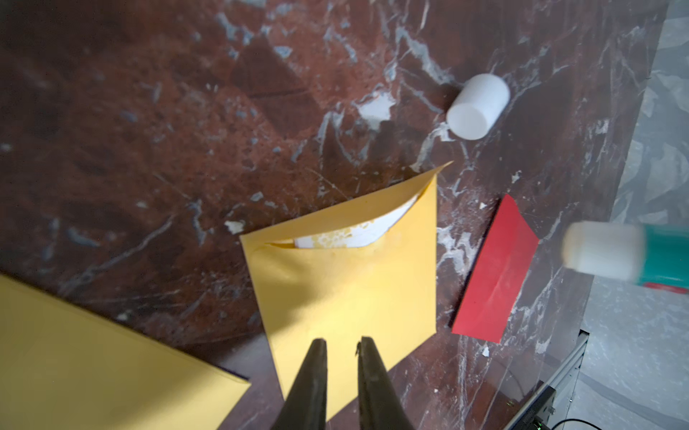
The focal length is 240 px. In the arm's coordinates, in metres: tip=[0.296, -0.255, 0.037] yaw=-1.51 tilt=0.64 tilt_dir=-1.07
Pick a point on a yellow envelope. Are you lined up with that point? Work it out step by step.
Yellow envelope: pixel (346, 283)
Where the gripper would land if lowered vertically: (315, 319)
Offset right in the image ≈ 0.017 m
Offset up in the image ≈ 0.013 m
Image right, in the arm's axes = (cos(yaw), sin(yaw)) = (cos(-1.51), sin(-1.51)) = (0.061, -0.998)
Image up, in the arm's axes = (-sin(yaw), cos(yaw)) = (0.998, 0.061)
Move = offset right · image right + offset up · image up = 0.017 · (0.061, -0.998) + 0.013 · (0.998, 0.061) = (0.014, -0.016) m
New position = tip + move = (0.296, -0.255) + (0.014, -0.016) = (0.310, -0.271) m
Distance to move = √(0.014² + (-0.016)²) = 0.021 m
Lined up (within 0.02 m)? 0.021 ≥ 0.02, so no
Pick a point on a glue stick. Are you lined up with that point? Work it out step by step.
Glue stick: pixel (626, 257)
Where the gripper would land if lowered vertically: (315, 319)
Offset right in the image ≈ 0.091 m
Offset up in the image ≈ 0.036 m
Image right, in the arm's axes = (cos(yaw), sin(yaw)) = (cos(-1.51), sin(-1.51)) = (0.061, -0.998)
Image up, in the arm's axes = (-sin(yaw), cos(yaw)) = (0.998, 0.061)
Move = offset right · image right + offset up · image up = 0.091 · (0.061, -0.998) + 0.036 · (0.998, 0.061) = (0.041, -0.089) m
New position = tip + move = (0.296, -0.255) + (0.041, -0.089) = (0.337, -0.344) m
Distance to move = √(0.041² + (-0.089)²) = 0.098 m
Lined up (within 0.02 m)? 0.098 ≥ 0.02, so no
